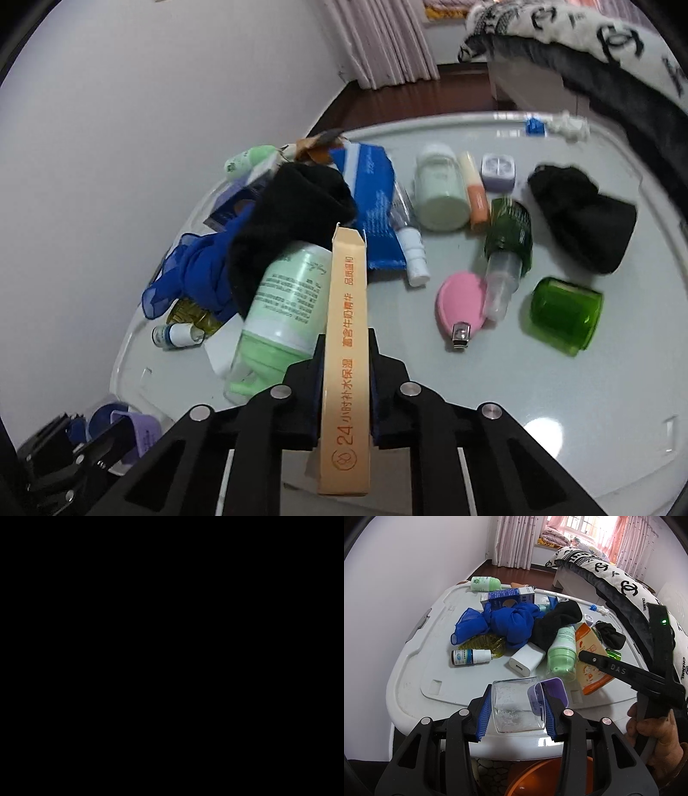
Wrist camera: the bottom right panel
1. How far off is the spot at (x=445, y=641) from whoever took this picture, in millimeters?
228
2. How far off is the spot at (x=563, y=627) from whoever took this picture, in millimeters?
213
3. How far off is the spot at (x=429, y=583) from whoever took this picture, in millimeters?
502
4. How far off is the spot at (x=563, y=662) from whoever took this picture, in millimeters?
184
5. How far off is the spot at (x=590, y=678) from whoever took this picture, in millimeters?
175
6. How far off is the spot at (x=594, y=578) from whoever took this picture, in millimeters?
561
